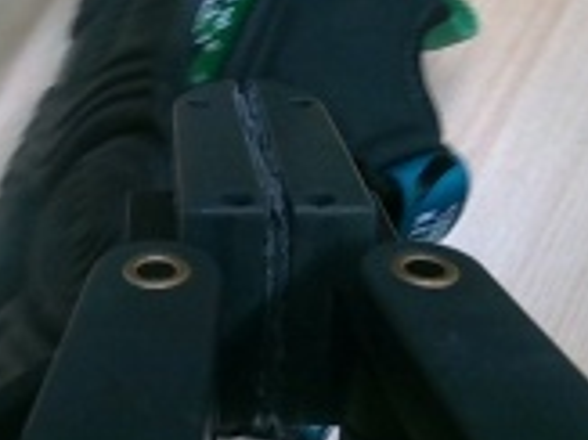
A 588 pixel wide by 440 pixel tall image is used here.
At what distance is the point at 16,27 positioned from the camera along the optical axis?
211 mm

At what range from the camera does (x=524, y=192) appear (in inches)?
9.65

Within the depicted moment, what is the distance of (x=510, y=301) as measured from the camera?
78 mm

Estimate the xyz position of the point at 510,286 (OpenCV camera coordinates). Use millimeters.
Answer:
(61, 19, 236)

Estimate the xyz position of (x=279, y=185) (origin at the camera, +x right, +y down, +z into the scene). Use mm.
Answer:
(-2, -4, 95)

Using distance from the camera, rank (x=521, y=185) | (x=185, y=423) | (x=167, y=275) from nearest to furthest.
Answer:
(x=185, y=423) → (x=167, y=275) → (x=521, y=185)

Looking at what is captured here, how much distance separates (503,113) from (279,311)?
17.7cm

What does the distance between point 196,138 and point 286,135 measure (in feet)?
0.042

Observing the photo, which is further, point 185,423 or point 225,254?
point 225,254

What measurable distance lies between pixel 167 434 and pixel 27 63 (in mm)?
175

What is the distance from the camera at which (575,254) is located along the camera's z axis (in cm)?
24.5

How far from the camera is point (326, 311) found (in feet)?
0.302

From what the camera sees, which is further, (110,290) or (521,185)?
(521,185)

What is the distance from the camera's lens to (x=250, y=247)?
3.51 inches

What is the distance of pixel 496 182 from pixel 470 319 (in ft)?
0.574

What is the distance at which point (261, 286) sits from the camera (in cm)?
9.1

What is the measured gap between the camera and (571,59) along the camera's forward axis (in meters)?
0.262

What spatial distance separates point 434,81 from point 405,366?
7.32 inches

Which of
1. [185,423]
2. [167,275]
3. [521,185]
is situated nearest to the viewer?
[185,423]

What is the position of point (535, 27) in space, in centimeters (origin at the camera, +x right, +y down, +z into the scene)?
(7.7, -6.3, 26.2)

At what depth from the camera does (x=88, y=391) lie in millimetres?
62
